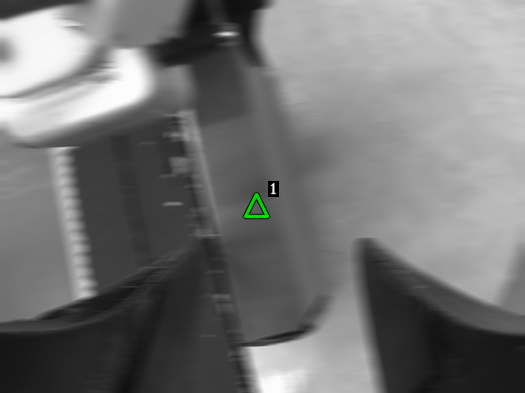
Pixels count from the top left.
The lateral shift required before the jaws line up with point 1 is 0.012 meters to the left.
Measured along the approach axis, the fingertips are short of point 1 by 0.021 meters.
